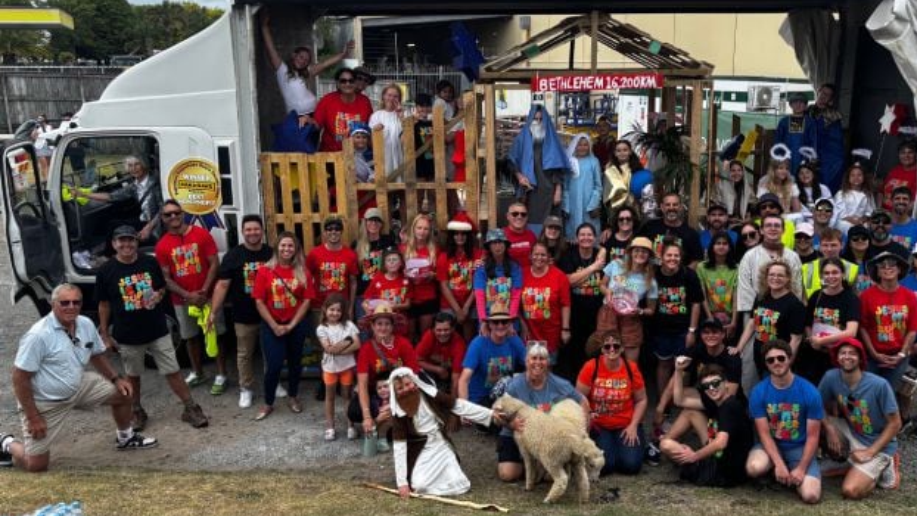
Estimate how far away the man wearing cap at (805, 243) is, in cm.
596.5
